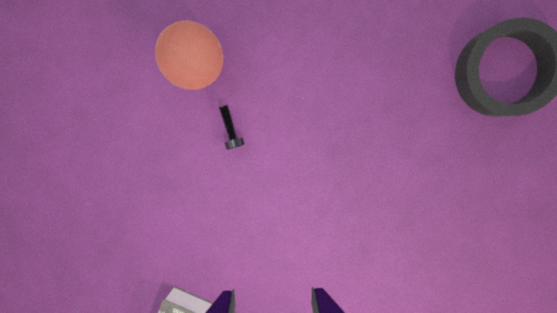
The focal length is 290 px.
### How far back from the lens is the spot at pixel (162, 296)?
About 386 mm.

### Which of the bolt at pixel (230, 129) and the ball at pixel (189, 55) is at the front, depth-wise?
The ball.

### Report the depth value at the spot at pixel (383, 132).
About 344 mm.

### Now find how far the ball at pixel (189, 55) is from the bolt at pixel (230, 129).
About 93 mm.

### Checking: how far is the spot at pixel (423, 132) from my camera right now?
About 341 mm.

